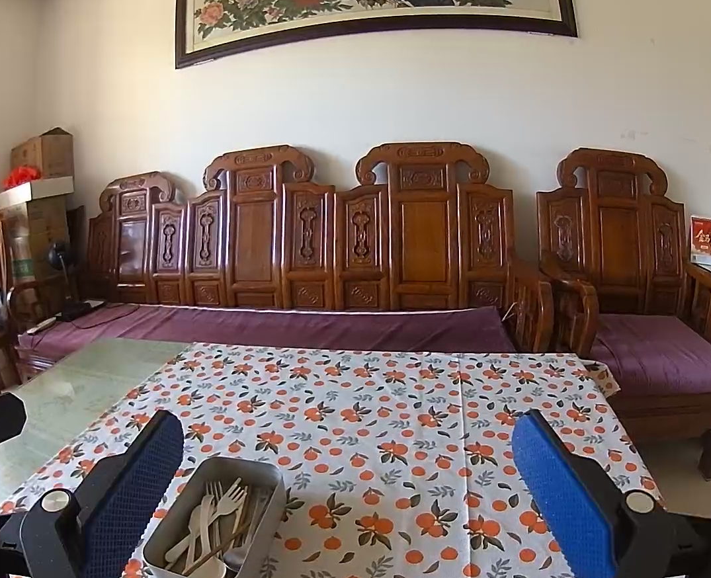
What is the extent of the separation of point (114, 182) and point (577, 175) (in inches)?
86.81

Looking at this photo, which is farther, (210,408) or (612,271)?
(612,271)

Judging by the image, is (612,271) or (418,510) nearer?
(418,510)

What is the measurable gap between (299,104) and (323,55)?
9.59 inches

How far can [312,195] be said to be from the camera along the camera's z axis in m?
1.64

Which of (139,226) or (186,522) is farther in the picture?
(139,226)

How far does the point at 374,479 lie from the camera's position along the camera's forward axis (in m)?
0.55

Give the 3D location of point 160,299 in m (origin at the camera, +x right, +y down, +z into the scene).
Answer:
(-0.942, 0.048, 1.814)

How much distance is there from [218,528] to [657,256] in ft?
5.69

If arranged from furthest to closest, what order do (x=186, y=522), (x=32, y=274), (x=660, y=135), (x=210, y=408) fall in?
(x=32, y=274)
(x=660, y=135)
(x=210, y=408)
(x=186, y=522)

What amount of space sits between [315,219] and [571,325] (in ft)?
3.46

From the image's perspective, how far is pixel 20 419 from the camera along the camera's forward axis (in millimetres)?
120

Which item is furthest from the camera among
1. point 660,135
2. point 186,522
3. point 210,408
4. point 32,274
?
point 32,274

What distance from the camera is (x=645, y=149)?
4.382ft

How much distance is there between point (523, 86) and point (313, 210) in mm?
1017

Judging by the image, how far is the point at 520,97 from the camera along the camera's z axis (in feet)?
4.66

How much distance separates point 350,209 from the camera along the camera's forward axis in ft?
5.29

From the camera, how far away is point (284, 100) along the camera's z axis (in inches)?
63.52

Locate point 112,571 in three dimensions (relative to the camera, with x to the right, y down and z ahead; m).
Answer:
(-0.056, 0.065, 0.065)

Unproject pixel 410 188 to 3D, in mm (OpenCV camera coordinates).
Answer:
(215, -392, 1554)

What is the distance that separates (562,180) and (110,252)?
2182mm

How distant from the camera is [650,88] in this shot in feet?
4.12

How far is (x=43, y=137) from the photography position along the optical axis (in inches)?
65.17
